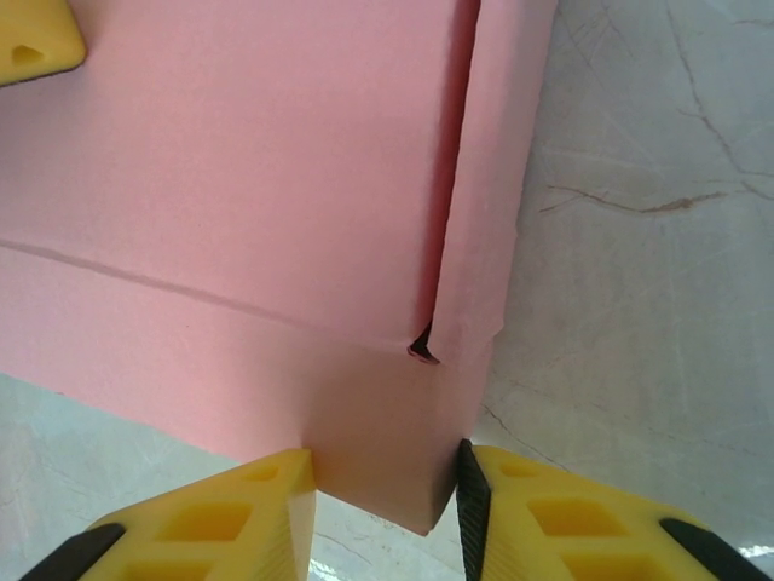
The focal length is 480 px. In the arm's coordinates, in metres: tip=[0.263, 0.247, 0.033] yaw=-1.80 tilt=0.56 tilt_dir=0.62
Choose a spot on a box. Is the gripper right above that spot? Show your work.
Box: at (374, 436)
Going straight down, the gripper lands at: (389, 471)
Gap right in the picture ≈ 0.002 m
Gap up in the picture ≈ 0.011 m
Picture right, in the arm's axes = (cos(yaw), sin(yaw)) = (cos(-1.80), sin(-1.80)) = (-0.227, -0.974)
Picture up, in the arm's axes = (-sin(yaw), cos(yaw)) = (0.974, -0.227)
Move = gap right · picture right + gap up · picture up = 0.002 · (-0.227, -0.974) + 0.011 · (0.974, -0.227) = (0.010, -0.004) m
Target = tip + move = (0.263, 0.247) + (0.010, -0.004) = (0.273, 0.243) m
Length of the move = √(0.010² + (-0.004)²) = 0.011 m
Lined up (within 0.02 m)? 0.011 < 0.02, so yes
